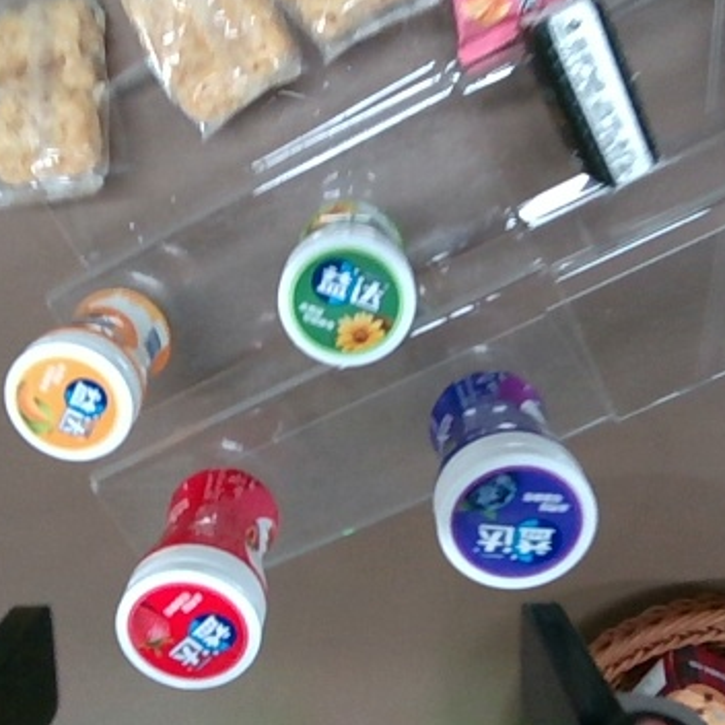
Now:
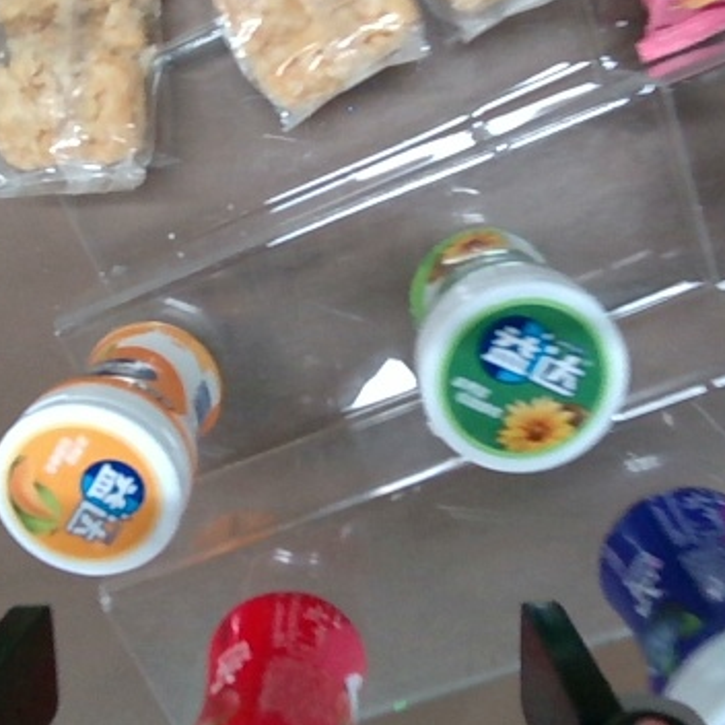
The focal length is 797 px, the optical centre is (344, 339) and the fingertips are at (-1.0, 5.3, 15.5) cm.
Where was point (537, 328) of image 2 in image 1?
[349, 265]
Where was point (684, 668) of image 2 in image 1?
[442, 471]
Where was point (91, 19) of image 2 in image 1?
[53, 68]
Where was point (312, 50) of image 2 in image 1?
[215, 78]
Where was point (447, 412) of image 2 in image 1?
[299, 328]
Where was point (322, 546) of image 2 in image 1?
[240, 434]
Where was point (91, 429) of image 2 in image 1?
[67, 358]
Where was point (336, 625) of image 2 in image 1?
[251, 486]
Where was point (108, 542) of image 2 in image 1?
[87, 436]
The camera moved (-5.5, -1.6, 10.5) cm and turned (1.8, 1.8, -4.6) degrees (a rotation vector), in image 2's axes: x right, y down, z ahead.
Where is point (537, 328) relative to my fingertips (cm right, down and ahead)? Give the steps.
In image 1: (349, 265)
Lens distortion: small
Without the rotation = (349, 265) rotated by (-1.8, -1.8, 4.6) degrees = (329, 290)
Shift in x = 329 − 537 = -208 px
Pixels from centre = 329 − 344 = -15 px
Depth = (focal length × move right − pixels from centre × move ahead) / shift = (797 × (-5.5) − (-15) × 10.5) / (-208) = (-4383.5 − (-157.5)) / (-208) = -4226 / (-208) = 20.3 cm
Right of the camera = (x − centre x) × depth / focal length = (537 − 344) × 20.3 / 797 = 4.9 cm
Down from the camera = (y − centre y) × depth / focal length = (328 − 339) × 20.3 / 797 = -0.3 cm
Offset = (right, down, depth) − fingertips = (4.9, -0.3, 20.3) − (-1.0, 5.3, 15.5) = (5.9, -5.6, 4.8) cm
Between the fingers? no
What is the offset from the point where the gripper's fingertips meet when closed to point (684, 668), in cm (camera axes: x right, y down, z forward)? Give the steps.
In image 1: (442, 471)
Lens distortion: small
Without the rotation = (442, 471) rotated by (-1.8, -1.8, 4.6) degrees = (405, 503)
Shift in x = 405 − 684 = -279 px
Pixels from centre = 405 − 344 = 61 px
Depth = (focal length × move right − pixels from centre × move ahead) / shift = (797 × (-5.5) − 61 × 10.5) / (-279) = (-4383.5 − 640.5) / (-279) = -5024 / (-279) = 18.0 cm
Right of the camera = (x − centre x) × depth / focal length = (684 − 344) × 18.0 / 797 = 7.7 cm
Down from the camera = (y − centre y) × depth / focal length = (668 − 339) × 18.0 / 797 = 7.4 cm
Offset = (right, down, depth) − fingertips = (7.7, 7.4, 18.0) − (-1.0, 5.3, 15.5) = (8.7, 2.1, 2.5) cm
Between the fingers? no
